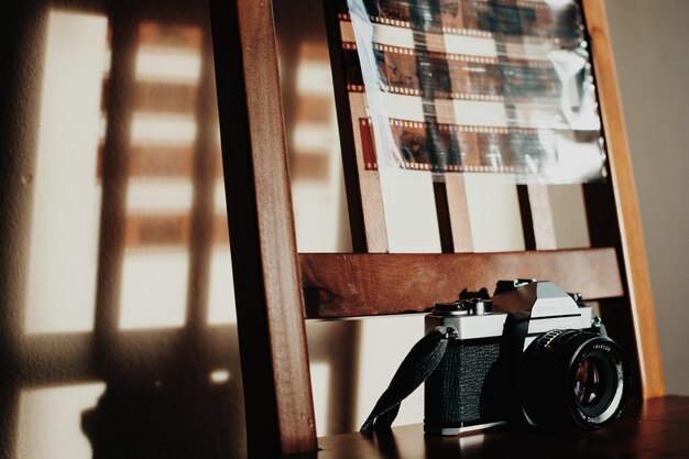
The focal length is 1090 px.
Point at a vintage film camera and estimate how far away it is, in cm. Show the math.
Position in the image: (523, 363)
Opposite edges: (441, 361), (624, 365)
Size in pixels = √((624 − 441)² + (365 − 361)²) = 183 px
Physical size ≈ 13.0 cm
Distance = focal length × physical size / size in pixels = 1090 × 13.0 / 183 = 77.4 cm
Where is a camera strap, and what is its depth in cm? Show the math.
Position in the image: (409, 376)
Opposite edges: (368, 430), (448, 327)
Size in pixels = √((448 − 368)² + (430 − 327)²) = 130 px
Physical size ≈ 9.0 cm
Distance = focal length × physical size / size in pixels = 1090 × 9.0 / 130 = 75.5 cm
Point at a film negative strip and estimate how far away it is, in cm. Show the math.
Position in the image: (469, 146)
Opposite edges: (363, 144), (597, 140)
Size in pixels = √((597 − 363)² + (144 − 140)²) = 234 px
Physical size ≈ 19.6 cm
Distance = focal length × physical size / size in pixels = 1090 × 19.6 / 234 = 91.3 cm
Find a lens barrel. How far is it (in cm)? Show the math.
Position in the image: (572, 380)
Opposite edges: (518, 383), (627, 376)
Size in pixels = √((627 − 518)² + (383 − 376)²) = 109 px
Physical size ≈ 7.7 cm
Distance = focal length × physical size / size in pixels = 1090 × 7.7 / 109 = 77.0 cm
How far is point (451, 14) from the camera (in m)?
0.93
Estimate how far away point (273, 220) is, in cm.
75.5
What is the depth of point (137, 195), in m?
0.91
